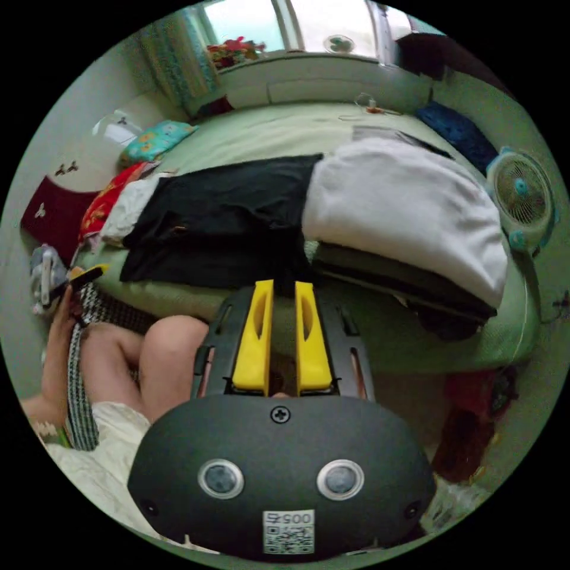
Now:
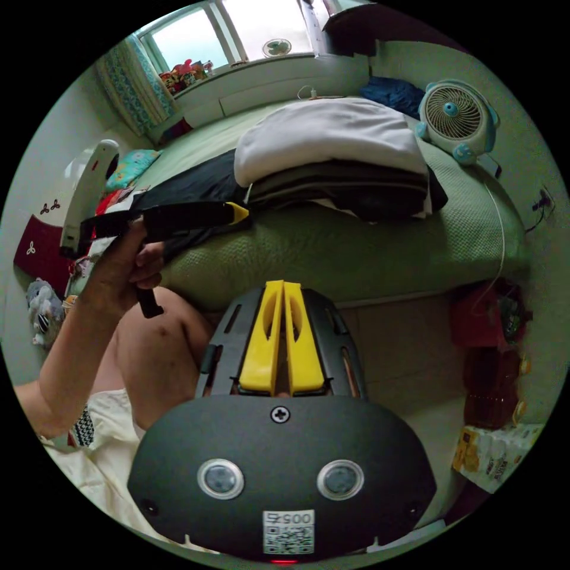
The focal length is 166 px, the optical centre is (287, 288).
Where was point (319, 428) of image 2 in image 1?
on the gripper
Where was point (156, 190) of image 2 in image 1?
[187, 179]
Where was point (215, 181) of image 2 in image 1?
[265, 202]
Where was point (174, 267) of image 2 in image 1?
[207, 302]
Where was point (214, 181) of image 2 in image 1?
[263, 202]
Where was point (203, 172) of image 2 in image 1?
[249, 178]
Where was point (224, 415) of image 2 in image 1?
on the gripper
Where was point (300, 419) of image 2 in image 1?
on the gripper
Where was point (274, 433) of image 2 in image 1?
on the gripper
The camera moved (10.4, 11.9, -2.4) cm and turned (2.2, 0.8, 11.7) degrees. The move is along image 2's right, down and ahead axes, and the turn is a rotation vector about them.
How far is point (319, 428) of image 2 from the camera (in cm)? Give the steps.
Same point in image 1: it moves with the camera, so can't triangulate
Depth ≈ 4.0 cm
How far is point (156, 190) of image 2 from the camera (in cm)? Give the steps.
Same point in image 1: (187, 179)
Lens distortion: too large to triangulate
Depth ≈ 48.2 cm
